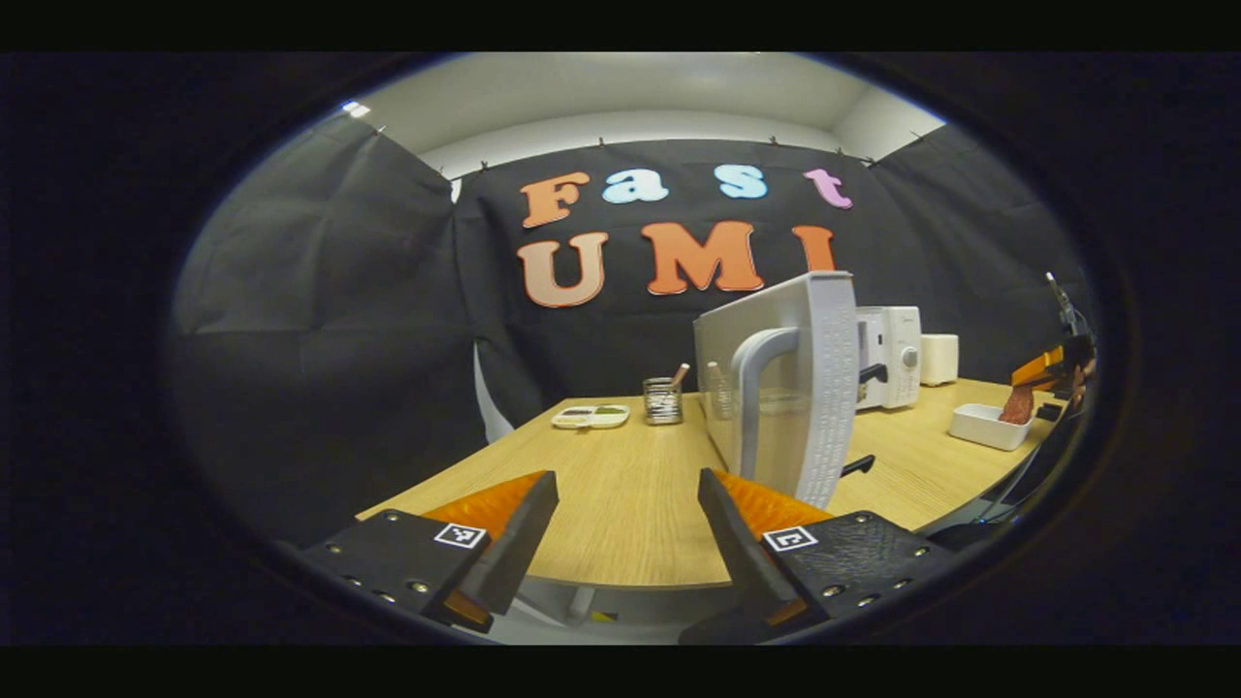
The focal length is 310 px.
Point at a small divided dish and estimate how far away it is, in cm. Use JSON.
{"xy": [591, 417], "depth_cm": 65.5}
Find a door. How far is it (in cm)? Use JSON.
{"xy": [814, 388], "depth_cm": 13.8}
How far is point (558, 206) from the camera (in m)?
1.063
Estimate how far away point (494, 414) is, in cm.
109.6
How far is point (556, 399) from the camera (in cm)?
111.8
